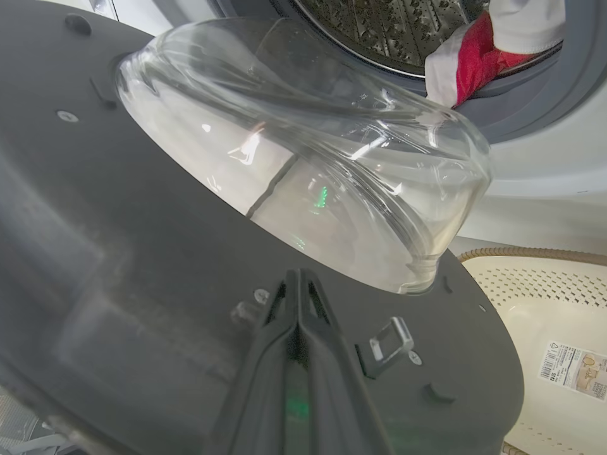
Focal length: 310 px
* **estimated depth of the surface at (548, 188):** 33.1 centimeters
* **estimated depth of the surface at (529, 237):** 47.6 centimeters
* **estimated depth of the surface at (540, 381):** 44.8 centimeters
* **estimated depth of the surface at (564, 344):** 44.7 centimeters
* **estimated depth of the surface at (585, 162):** 27.5 centimeters
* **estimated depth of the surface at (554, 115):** 23.8 centimeters
